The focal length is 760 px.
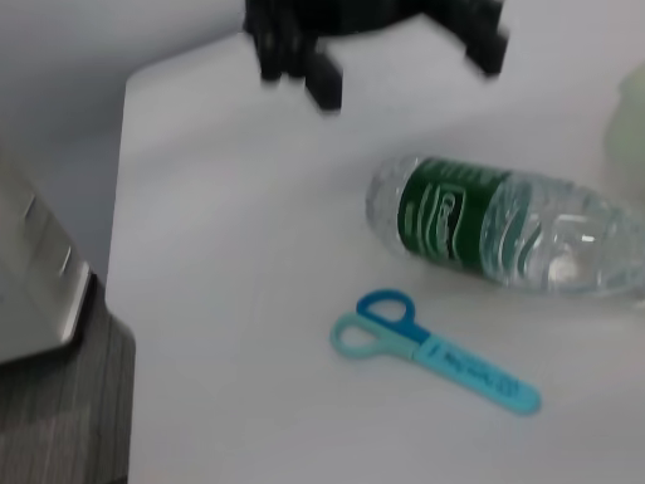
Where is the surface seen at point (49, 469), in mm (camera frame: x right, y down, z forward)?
(-520, 435, 1462)

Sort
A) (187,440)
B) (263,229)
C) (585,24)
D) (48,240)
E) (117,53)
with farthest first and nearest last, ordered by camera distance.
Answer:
1. (48,240)
2. (117,53)
3. (585,24)
4. (263,229)
5. (187,440)

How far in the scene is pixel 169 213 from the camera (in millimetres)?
584

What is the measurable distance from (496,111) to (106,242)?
568mm

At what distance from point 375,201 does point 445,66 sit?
244 mm

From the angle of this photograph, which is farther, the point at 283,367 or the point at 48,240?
the point at 48,240

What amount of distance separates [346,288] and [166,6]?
18.55 inches

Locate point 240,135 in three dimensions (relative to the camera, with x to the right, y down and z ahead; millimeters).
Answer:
(-69, -91, 647)

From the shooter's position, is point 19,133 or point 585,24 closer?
point 585,24

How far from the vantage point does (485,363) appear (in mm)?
372

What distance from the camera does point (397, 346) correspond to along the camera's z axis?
15.75 inches

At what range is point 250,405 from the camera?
406mm

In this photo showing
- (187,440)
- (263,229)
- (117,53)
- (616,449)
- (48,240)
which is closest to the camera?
(616,449)

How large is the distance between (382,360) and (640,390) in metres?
0.126

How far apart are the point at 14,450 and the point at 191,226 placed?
1.183 meters

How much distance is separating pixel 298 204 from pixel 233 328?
0.395 feet

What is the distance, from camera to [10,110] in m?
0.834

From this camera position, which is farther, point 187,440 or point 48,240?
point 48,240

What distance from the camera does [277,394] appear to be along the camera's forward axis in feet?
1.334

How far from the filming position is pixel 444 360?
1.253 feet

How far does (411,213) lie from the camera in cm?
41.8

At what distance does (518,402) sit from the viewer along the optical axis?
1.156 ft

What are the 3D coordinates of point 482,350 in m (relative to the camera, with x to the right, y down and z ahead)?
(0.082, 0.055, 0.389)
